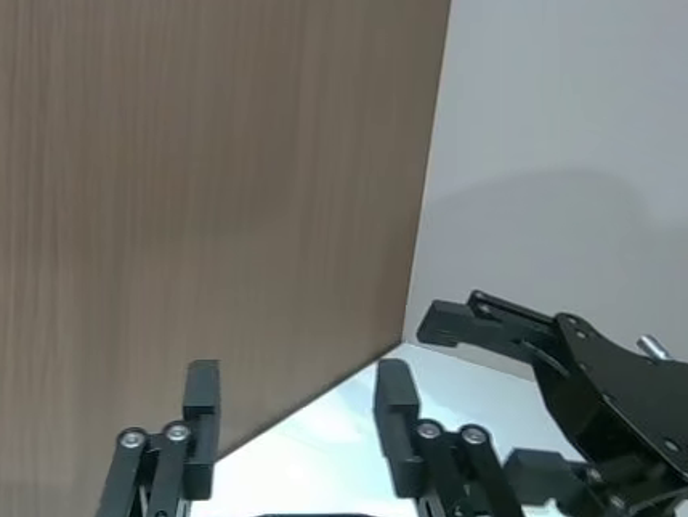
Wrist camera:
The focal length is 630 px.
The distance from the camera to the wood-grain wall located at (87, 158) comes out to 0.342 metres.
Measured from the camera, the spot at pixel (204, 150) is 0.430 metres away.
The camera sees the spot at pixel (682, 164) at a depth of 0.657 metres.
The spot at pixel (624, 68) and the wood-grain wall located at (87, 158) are 0.550 metres apart.
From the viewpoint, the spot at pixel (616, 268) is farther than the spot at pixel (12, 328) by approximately 0.386 metres.
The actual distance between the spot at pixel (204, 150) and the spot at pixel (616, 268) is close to 0.483 metres.
